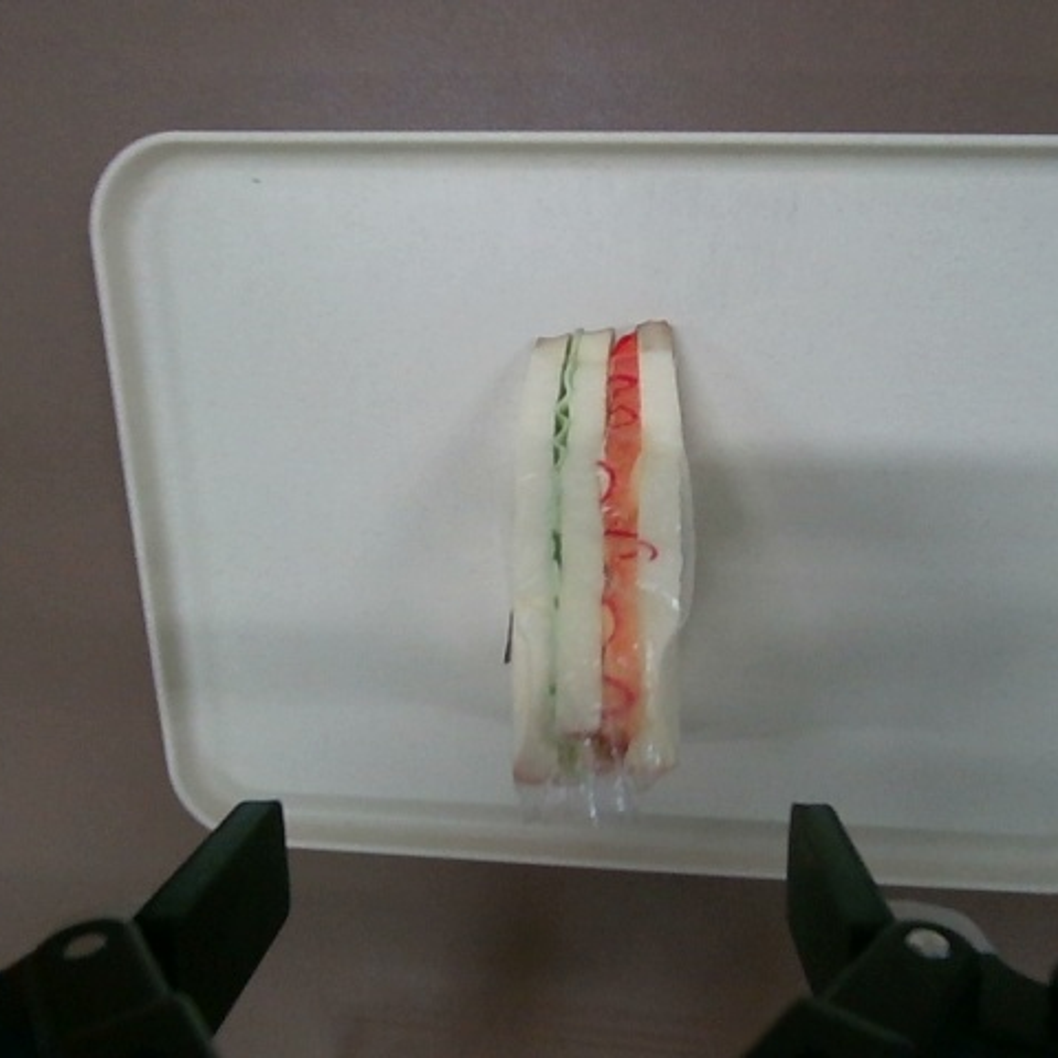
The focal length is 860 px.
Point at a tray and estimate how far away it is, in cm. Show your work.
Location: (955, 441)
Edges: (683, 871), (688, 135)
Apparent size = √((688 - 683)² + (871 - 135)²) = 736 px
Real size ≈ 27.0 cm
Depth = focal length × real size / apparent size = 860 × 27.0 / 736 = 31.5 cm
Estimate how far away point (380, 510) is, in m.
0.315
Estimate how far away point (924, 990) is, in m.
0.095
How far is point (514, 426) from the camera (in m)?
0.302
